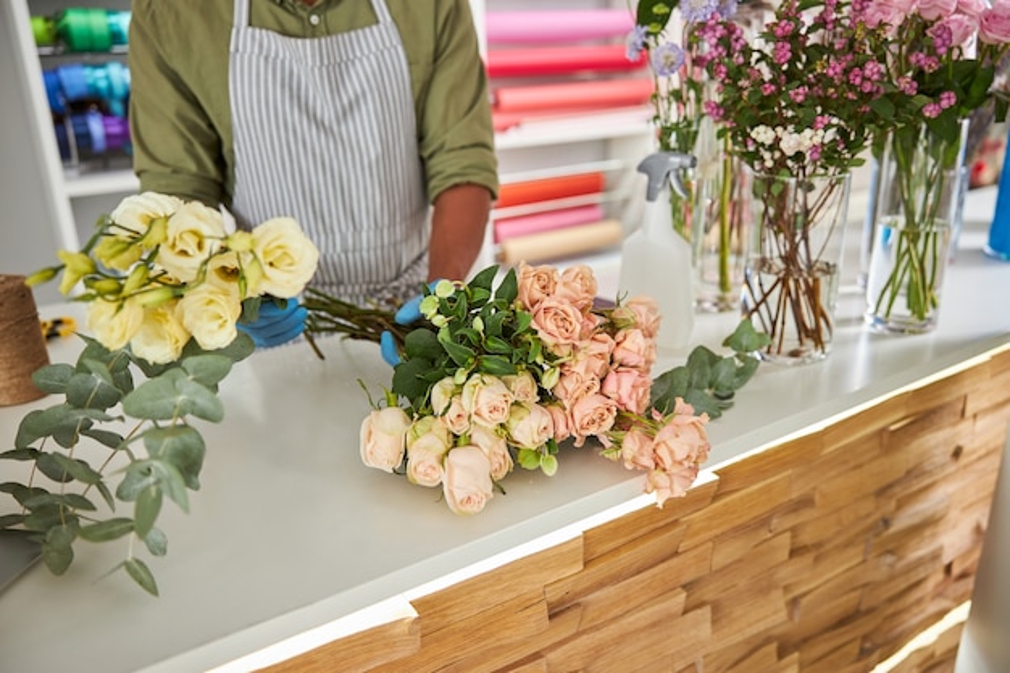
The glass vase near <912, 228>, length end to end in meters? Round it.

0.3 m

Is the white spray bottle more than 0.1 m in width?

No

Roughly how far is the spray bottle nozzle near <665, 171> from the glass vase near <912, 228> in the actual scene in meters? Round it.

0.4 m

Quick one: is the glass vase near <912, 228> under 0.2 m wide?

Yes

